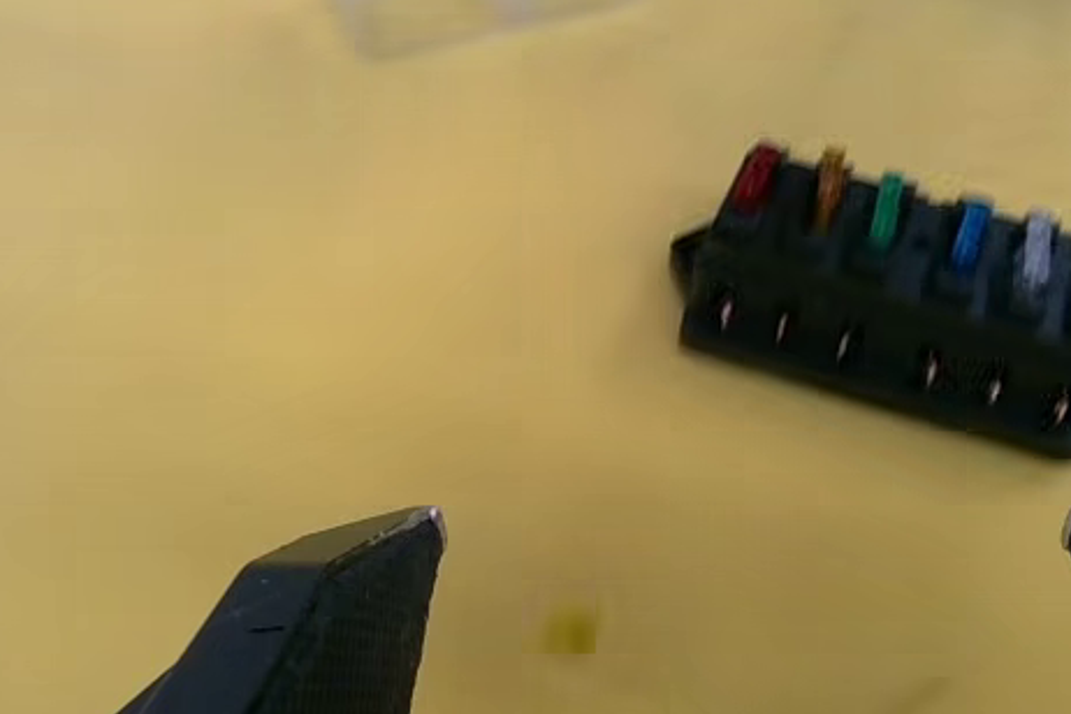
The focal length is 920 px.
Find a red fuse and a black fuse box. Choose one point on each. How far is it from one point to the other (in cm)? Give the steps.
Red fuse: pixel (754, 179), depth: about 20.4 cm
Black fuse box: pixel (889, 295), depth: about 19.2 cm
Offset in the image plane: about 3.9 cm
Depth offset = 20.4 - 19.2 = 1.2 cm
Distance = sqrt(offset in the image plane^2 + depth offset^2) = sqrt(3.9^2 + 1.2^2) = 4.1 cm
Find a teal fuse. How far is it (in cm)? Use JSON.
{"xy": [889, 195], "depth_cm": 19.7}
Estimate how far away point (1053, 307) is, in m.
0.189
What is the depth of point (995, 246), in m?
0.198
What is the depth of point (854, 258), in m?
0.193
